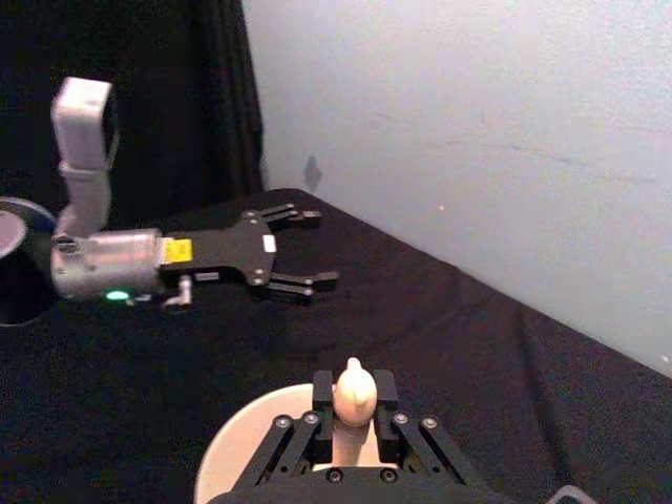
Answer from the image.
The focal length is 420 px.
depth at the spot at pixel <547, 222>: 44 centimeters.
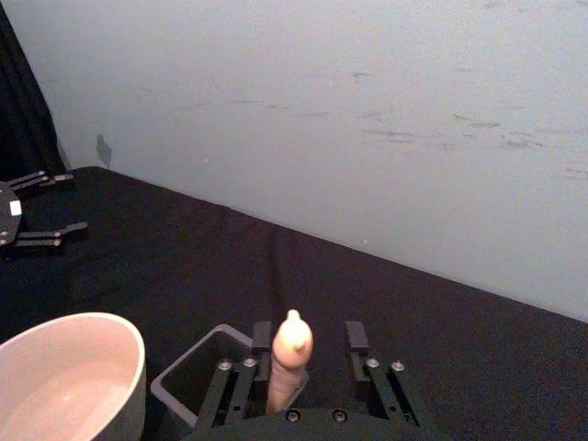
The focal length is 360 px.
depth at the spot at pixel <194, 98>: 54 centimeters.
